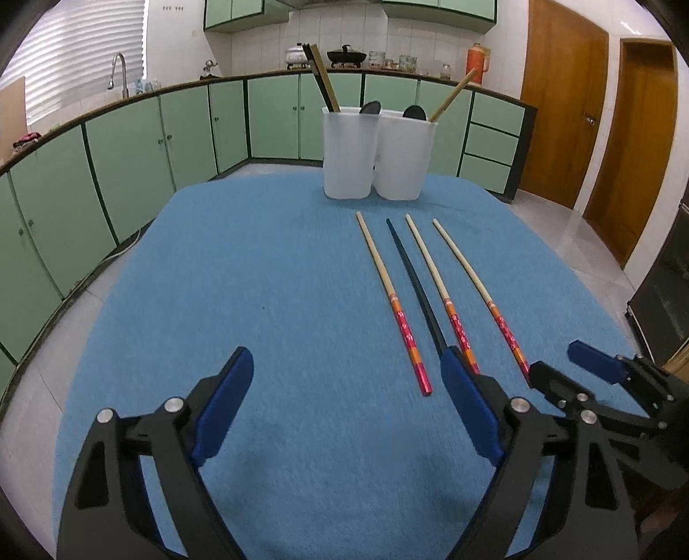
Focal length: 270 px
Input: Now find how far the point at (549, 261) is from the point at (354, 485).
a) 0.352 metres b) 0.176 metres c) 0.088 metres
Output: a
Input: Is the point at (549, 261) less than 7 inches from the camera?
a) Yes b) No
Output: b
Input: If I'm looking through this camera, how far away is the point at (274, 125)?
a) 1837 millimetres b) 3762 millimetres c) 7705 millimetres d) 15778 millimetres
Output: a
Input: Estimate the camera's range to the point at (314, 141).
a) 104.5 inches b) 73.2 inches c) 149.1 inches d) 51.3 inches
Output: b
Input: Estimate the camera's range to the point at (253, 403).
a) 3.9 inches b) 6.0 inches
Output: b
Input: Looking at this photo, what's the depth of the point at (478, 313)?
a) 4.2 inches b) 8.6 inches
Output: b
